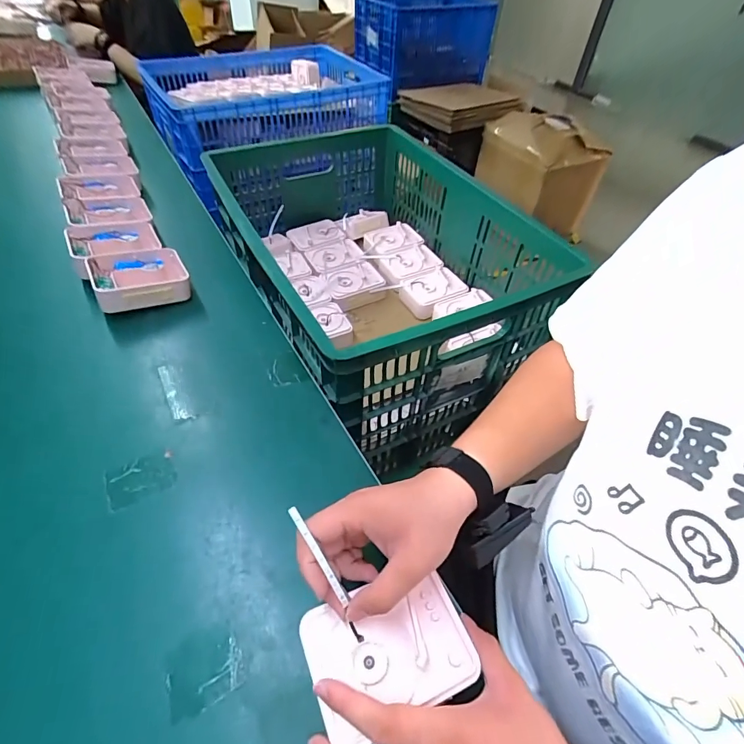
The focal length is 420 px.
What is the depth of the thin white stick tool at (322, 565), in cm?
33.3
